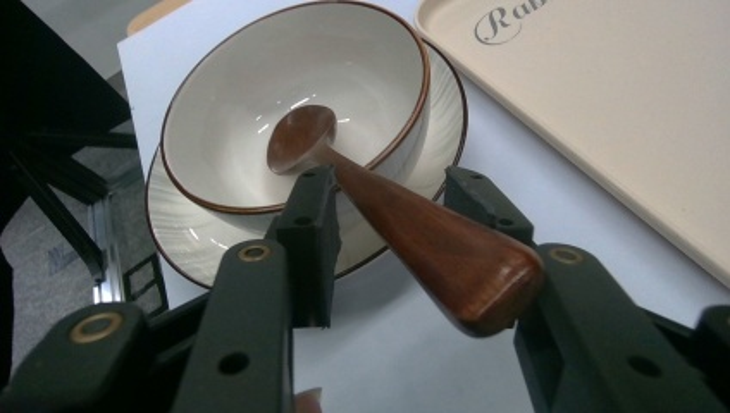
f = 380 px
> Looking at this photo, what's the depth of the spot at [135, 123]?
30.5 cm
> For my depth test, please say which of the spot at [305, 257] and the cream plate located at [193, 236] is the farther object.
The cream plate located at [193, 236]
